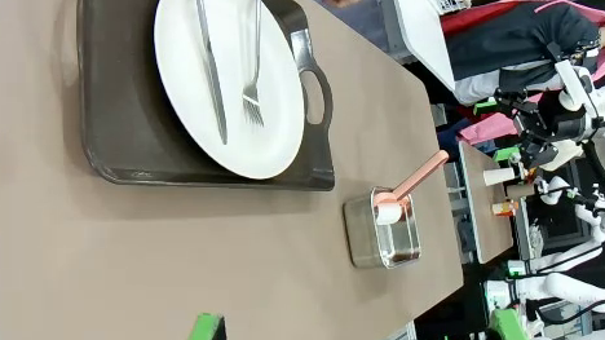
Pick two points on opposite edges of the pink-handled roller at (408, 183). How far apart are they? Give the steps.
Real size ≈ 13.4 cm
Edges: (380, 204), (448, 156)
Size in pixels = √((448 − 380)² + (204 − 156)²) = 83 px
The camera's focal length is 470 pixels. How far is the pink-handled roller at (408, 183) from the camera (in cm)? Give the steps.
Depth = focal length × real size ÷ size in pixels = 470 × 13.4 ÷ 83 = 75.9 cm
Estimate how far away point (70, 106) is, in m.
0.329
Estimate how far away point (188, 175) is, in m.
0.437
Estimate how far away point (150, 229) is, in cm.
38.6
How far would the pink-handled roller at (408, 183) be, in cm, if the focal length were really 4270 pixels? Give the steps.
Depth = focal length × real size ÷ size in pixels = 4270 × 13.4 ÷ 83 = 689.4 cm
